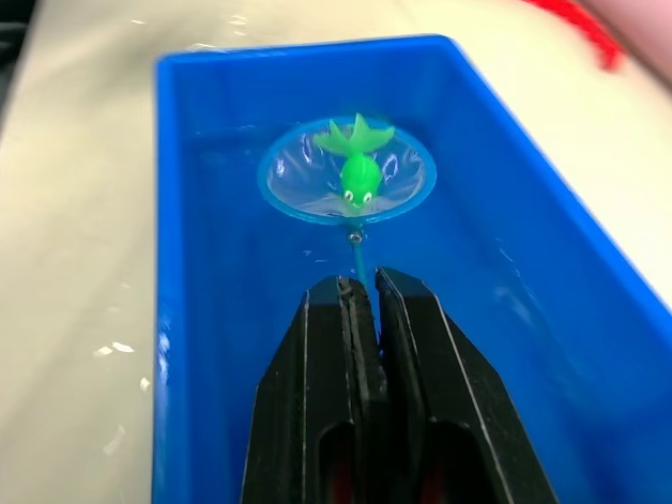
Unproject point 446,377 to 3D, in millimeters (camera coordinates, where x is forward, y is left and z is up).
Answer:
(61, -16, -18)

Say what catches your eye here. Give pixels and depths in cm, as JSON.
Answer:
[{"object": "green toy fish", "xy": [357, 178], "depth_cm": 18.2}]

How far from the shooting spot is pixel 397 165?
19.0cm

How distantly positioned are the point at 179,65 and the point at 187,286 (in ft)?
0.489

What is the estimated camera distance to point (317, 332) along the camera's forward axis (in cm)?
6.8

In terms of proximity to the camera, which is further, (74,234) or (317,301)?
(74,234)

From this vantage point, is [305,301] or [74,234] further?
[74,234]

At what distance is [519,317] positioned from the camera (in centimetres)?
23.4

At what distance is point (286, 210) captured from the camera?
173mm

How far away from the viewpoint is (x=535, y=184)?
8.84 inches

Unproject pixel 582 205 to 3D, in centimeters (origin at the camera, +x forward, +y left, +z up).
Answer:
(20.3, -12.0, 2.3)

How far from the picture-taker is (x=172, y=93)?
0.779ft

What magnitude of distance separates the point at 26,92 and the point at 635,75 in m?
0.610

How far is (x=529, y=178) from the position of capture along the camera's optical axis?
22.8 cm

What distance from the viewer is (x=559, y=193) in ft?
0.693

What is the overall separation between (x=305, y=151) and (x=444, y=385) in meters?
0.151

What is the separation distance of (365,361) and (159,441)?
0.303 ft

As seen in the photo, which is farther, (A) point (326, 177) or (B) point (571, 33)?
(B) point (571, 33)
